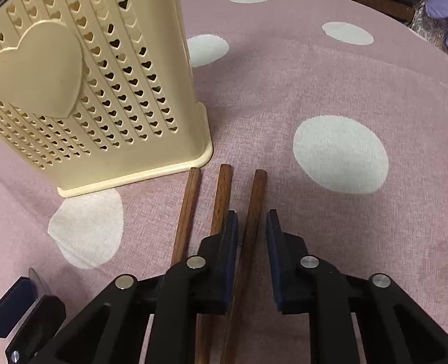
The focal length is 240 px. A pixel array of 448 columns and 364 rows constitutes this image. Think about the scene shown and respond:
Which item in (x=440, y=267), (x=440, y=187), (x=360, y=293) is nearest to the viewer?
(x=360, y=293)

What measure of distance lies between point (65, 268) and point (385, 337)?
0.586 feet

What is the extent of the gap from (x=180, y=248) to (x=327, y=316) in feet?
0.29

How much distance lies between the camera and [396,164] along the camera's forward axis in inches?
5.20

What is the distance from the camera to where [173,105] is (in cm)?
10.8

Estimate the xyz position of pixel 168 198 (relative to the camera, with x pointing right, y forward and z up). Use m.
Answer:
(-0.035, 0.145, -0.010)

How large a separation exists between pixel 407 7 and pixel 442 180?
1.588 ft

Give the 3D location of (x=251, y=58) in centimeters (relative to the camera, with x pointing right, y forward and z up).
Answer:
(2.4, 20.5, 11.9)

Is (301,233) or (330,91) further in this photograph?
(330,91)

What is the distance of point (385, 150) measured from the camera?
13.8 centimetres

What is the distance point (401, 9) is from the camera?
29.9cm

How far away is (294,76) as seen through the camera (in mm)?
185

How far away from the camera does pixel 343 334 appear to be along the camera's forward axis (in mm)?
47

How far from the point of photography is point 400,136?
0.466 feet

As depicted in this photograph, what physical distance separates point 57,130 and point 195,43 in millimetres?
194

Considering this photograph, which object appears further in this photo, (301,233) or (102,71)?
(301,233)

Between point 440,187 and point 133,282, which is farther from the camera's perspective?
point 440,187

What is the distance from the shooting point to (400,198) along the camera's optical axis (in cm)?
12.1

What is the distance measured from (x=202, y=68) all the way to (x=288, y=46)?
0.09m

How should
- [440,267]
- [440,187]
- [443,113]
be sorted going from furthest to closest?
[443,113] → [440,187] → [440,267]

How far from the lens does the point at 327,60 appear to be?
193 millimetres

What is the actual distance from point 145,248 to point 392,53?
1.037 feet

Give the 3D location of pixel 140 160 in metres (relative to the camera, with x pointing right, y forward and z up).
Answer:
(-0.052, 0.140, 0.012)
